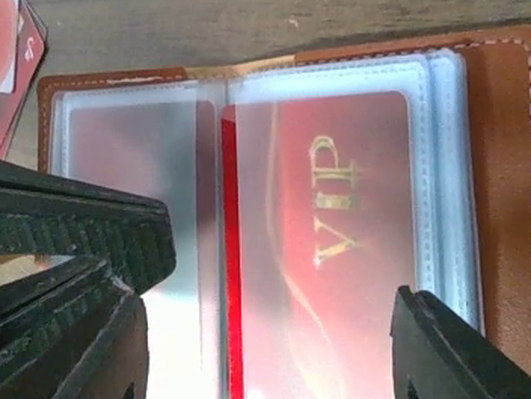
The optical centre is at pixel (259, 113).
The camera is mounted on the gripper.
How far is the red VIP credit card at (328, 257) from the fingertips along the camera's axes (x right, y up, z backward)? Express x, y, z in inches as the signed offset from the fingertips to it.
0.5, 0.1, -1.4
